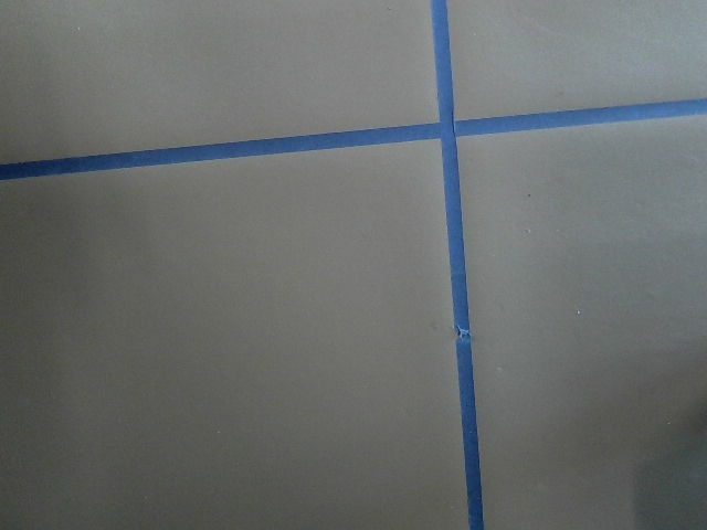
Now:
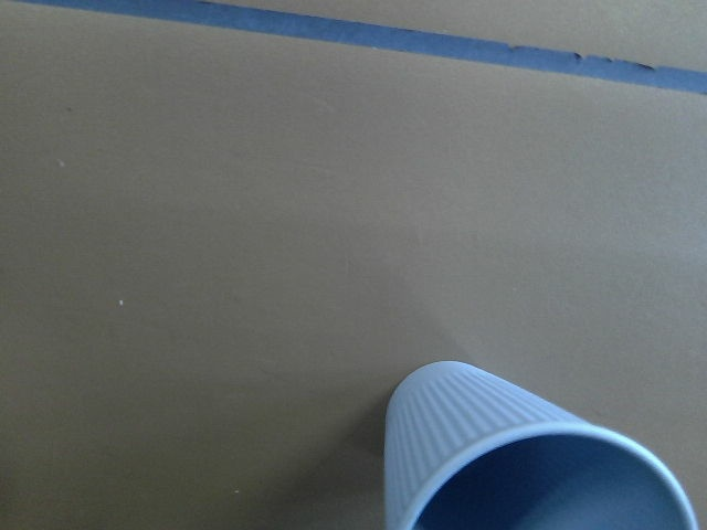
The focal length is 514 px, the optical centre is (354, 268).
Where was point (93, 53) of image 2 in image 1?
[539, 156]
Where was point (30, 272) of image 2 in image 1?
[518, 303]
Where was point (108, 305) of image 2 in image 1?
[571, 315]
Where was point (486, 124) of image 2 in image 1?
out of view
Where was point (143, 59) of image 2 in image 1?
[571, 153]
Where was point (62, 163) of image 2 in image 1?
[529, 230]
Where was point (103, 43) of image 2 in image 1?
[545, 148]
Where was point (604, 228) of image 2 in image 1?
out of view
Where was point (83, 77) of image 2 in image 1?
[535, 173]
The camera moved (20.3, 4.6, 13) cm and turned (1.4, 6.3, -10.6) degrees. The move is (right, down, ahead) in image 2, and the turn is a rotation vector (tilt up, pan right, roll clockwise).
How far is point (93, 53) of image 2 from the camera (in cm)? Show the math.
Match in image 1: (539, 156)
Lens distortion: small
Without the rotation = (539, 156) rotated by (-1.4, -6.3, 10.6) degrees = (492, 202)
Parallax in x = 492 - 93 = 399 px
Pixels from centre = 492 - 354 = 138 px
Depth = (focal length * move right - pixels from centre * move ahead) / parallax = (514 * 20.3 - 138 * 13) / 399 = (10434.2 - 1794) / 399 = 8640.2 / 399 = 21.7 cm
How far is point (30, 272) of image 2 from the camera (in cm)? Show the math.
Match in image 1: (518, 303)
Lens distortion: small
Without the rotation = (518, 303) rotated by (-1.4, -6.3, 10.6) degrees = (448, 338)
Parallax in x = 448 - 30 = 418 px
Pixels from centre = 448 - 354 = 94 px
Depth = (focal length * move right - pixels from centre * move ahead) / parallax = (514 * 20.3 - 94 * 13) / 418 = (10434.2 - 1222) / 418 = 9212.2 / 418 = 22.0 cm
